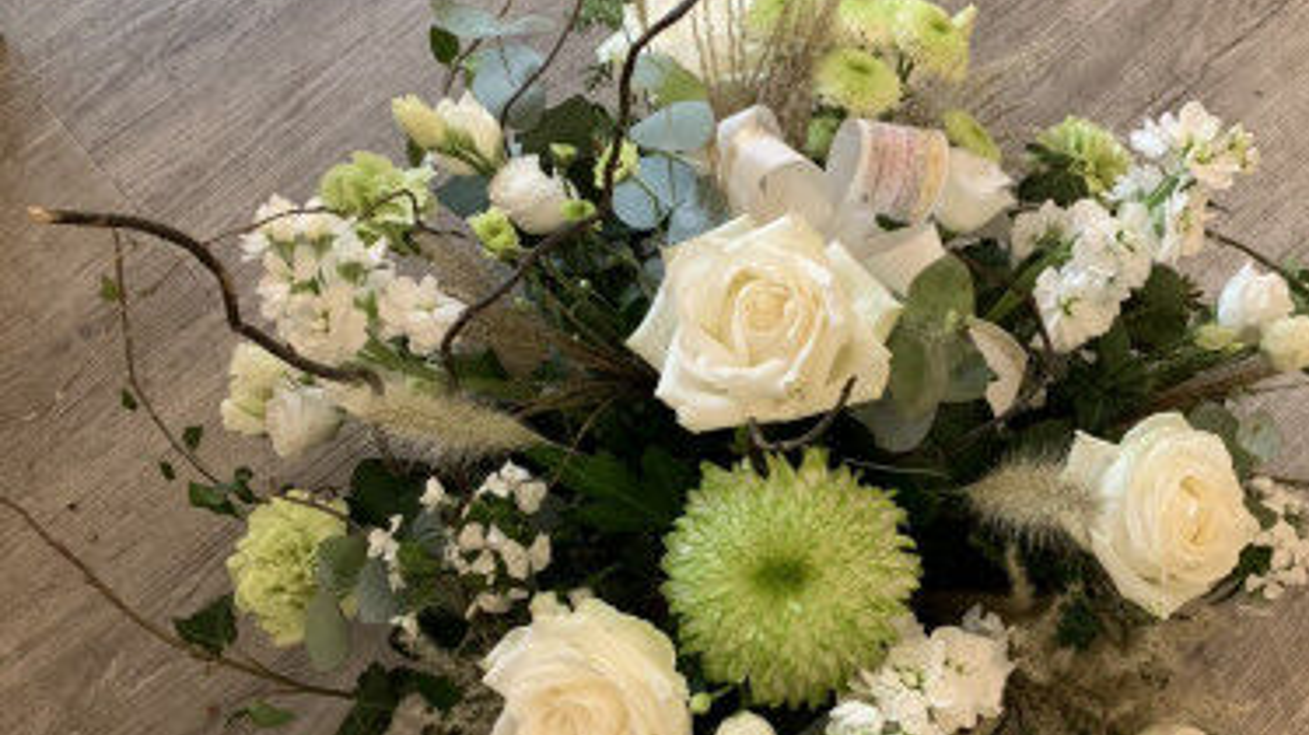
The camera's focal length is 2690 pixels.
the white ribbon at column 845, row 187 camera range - 1059 mm
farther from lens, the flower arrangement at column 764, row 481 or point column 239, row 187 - point column 239, row 187
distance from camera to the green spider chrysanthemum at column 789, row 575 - 1027 mm
